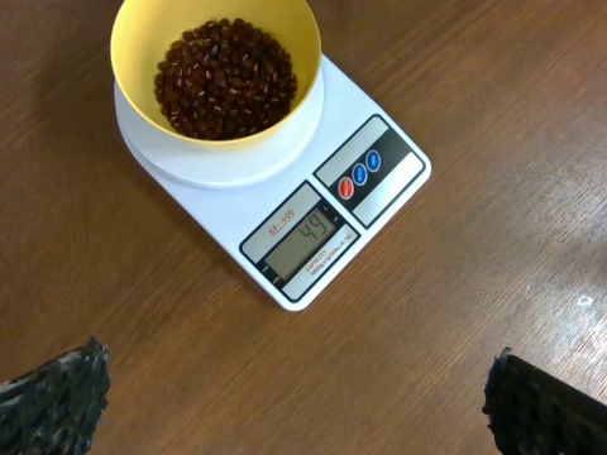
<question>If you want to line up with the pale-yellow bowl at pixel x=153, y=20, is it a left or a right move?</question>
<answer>Left</answer>
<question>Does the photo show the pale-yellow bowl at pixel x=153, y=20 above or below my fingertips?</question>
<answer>Above</answer>
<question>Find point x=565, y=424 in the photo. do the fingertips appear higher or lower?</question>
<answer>Higher</answer>
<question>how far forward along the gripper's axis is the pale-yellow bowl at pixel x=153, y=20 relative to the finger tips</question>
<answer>21 centimetres</answer>
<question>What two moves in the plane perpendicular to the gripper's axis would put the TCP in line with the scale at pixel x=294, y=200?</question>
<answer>1 centimetre left; 4 centimetres down</answer>
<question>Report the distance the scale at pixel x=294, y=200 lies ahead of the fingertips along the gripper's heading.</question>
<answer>20 centimetres</answer>
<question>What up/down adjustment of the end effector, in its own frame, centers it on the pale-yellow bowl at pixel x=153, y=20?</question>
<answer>8 centimetres up</answer>
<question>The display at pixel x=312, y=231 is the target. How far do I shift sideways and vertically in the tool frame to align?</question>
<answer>1 centimetre right, 6 centimetres down</answer>
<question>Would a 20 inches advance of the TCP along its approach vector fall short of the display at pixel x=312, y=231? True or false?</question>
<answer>False</answer>
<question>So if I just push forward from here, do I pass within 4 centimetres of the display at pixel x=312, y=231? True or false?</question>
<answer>False</answer>
